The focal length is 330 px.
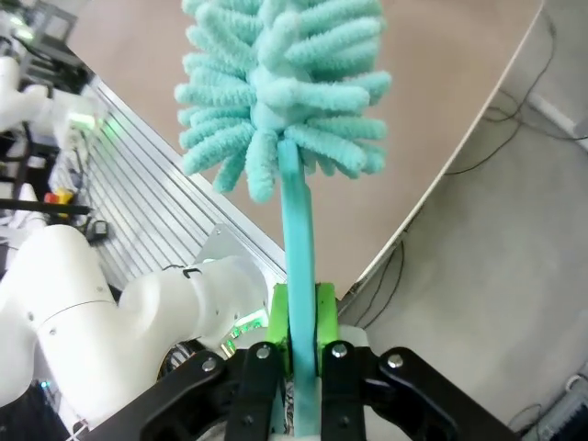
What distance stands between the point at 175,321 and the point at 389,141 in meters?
0.352

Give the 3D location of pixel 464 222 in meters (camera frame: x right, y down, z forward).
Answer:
(0.628, -0.016, 1.109)

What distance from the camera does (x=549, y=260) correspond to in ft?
3.140

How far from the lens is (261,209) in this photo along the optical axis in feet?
1.506

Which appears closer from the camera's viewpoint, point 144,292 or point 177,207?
point 144,292

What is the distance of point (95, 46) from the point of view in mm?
709

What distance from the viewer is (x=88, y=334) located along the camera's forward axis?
0.934ft

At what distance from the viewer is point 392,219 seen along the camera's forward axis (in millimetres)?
382

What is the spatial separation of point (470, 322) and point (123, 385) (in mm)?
1167

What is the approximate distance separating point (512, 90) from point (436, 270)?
790 millimetres

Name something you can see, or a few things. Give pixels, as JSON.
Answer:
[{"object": "teal duster", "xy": [276, 82]}]

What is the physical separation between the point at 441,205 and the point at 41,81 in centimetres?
258.8

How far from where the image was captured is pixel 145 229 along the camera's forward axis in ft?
2.466

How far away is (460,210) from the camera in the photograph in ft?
3.666

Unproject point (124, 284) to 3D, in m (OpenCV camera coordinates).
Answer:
(-0.447, 0.151, 0.786)

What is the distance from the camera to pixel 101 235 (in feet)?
2.674

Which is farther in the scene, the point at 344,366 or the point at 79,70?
the point at 79,70

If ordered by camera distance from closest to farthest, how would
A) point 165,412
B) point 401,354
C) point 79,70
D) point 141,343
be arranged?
point 165,412, point 401,354, point 141,343, point 79,70
